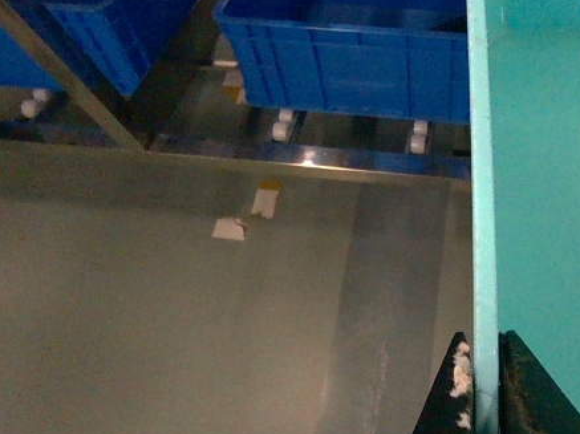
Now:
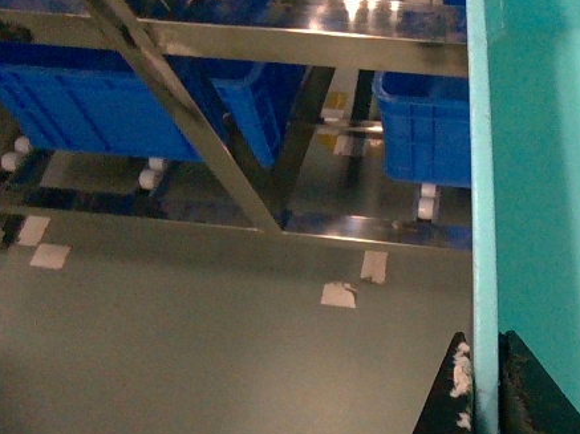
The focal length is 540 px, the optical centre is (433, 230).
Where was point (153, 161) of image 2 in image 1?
[37, 92]
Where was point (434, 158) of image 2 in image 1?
[271, 79]
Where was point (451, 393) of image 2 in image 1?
on the gripper
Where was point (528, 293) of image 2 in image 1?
moved
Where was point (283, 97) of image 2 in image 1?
[132, 22]
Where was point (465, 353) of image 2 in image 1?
on the gripper
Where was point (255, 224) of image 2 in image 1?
[126, 150]
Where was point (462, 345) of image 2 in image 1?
on the gripper
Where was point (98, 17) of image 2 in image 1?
out of view
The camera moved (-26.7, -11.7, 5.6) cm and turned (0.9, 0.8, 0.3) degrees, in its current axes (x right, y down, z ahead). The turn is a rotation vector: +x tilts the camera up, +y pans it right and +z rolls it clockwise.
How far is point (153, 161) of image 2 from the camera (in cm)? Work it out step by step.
Same point in image 1: (37, 92)
Lens distortion: small
Without the rotation = (37, 92) rotated by (-0.9, -0.8, -0.3) degrees = (26, 102)
Shift in x = 26 - 153 = -127 px
Pixels from centre = 26 - 433 = -407 px
Depth = (focal length * move right - pixels from centre * move ahead) / shift = (540 * (-26.7) - (-407) * 5.6) / (-127) = (-14418 - (-2279.2)) / (-127) = -12138.8 / (-127) = 95.6 cm
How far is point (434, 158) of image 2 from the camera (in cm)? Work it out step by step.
Same point in image 1: (271, 79)
Lens distortion: small
Without the rotation = (271, 79) rotated by (-0.9, -0.8, -0.3) degrees = (263, 88)
Shift in x = 263 - 434 = -171 px
Pixels from centre = 263 - 433 = -170 px
Depth = (focal length * move right - pixels from centre * move ahead) / shift = (540 * (-26.7) - (-170) * 5.6) / (-171) = (-14418 - (-952)) / (-171) = -13466 / (-171) = 78.7 cm
